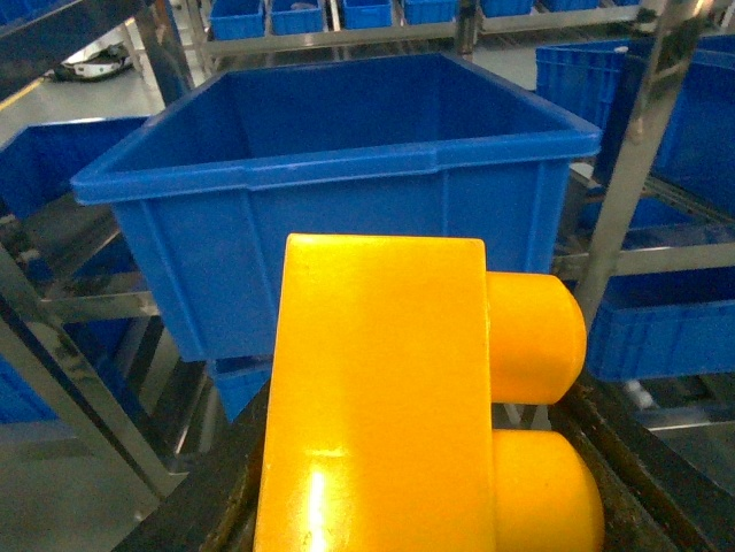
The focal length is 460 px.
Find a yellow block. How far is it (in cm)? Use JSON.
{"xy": [379, 390], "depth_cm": 7.0}
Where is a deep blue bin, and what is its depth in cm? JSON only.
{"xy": [343, 197], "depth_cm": 30.1}
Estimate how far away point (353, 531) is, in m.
0.064
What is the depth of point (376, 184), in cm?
29.6
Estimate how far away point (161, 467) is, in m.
0.770
